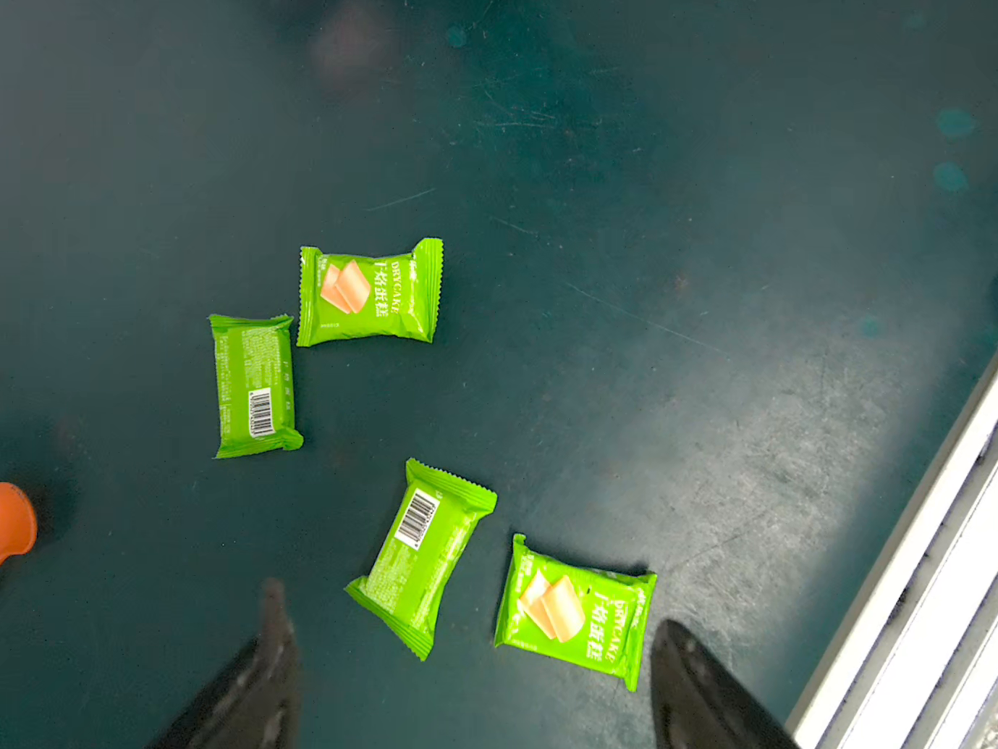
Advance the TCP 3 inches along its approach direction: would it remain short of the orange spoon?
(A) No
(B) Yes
(B)
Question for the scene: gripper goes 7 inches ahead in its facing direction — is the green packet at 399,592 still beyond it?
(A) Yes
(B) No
(B)
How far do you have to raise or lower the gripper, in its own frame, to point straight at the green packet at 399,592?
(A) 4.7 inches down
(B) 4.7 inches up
(A)
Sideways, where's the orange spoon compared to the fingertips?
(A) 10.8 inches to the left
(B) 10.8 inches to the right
(A)
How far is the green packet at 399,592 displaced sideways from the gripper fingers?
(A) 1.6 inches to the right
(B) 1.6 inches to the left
(B)
